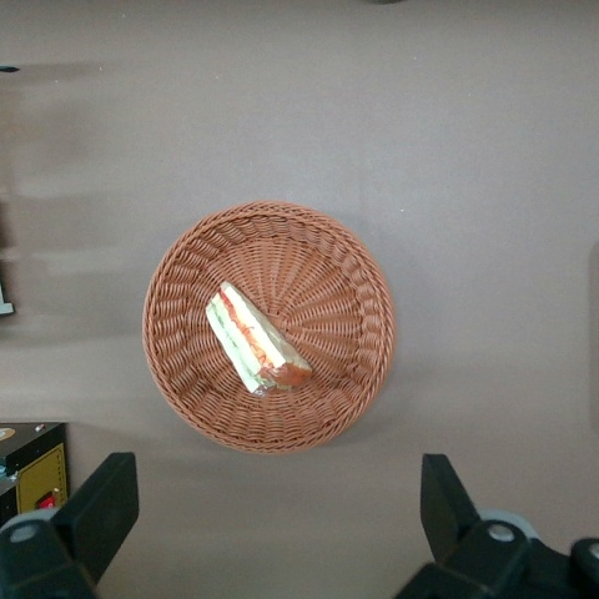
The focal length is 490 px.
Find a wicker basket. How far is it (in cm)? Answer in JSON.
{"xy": [328, 250], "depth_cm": 57.8}
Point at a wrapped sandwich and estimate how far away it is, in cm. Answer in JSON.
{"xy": [256, 340], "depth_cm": 51.4}
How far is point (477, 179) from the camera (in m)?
0.59
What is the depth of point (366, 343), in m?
0.58
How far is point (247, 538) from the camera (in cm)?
63.7
